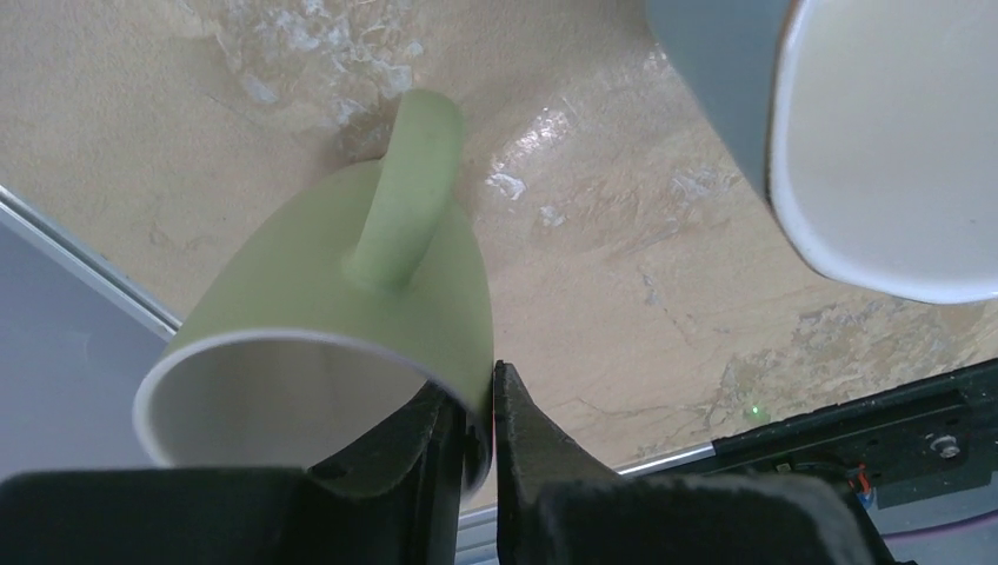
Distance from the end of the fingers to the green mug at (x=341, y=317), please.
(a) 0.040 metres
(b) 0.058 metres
b
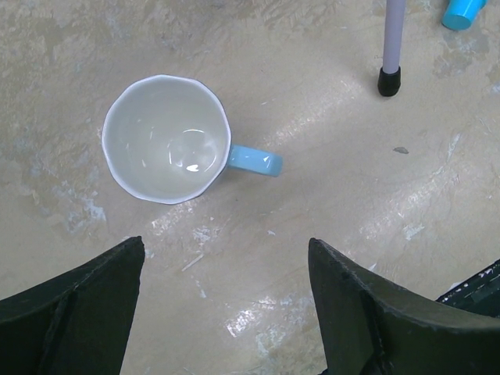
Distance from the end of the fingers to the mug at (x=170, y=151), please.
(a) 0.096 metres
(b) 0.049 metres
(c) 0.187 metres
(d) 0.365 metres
c
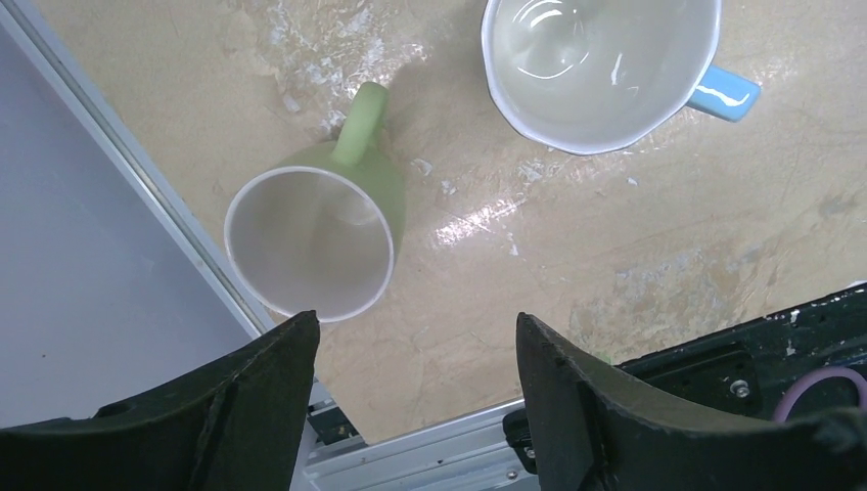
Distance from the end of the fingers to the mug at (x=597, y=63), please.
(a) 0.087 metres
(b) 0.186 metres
b
